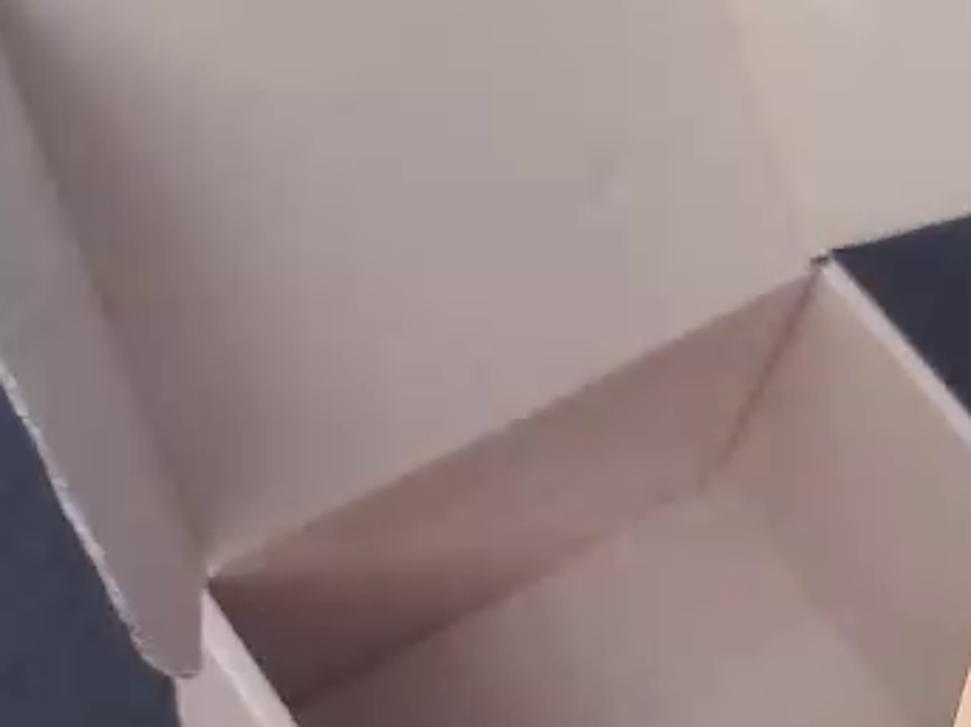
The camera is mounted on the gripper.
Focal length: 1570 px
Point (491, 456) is 3.1 inches above the table.
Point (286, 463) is 3.8 inches above the table.
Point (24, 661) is 0.0 inches above the table.
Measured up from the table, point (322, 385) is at 4.1 inches.
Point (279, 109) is 5.5 inches above the table.
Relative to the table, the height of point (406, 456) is 3.5 inches.
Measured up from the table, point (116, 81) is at 5.9 inches.
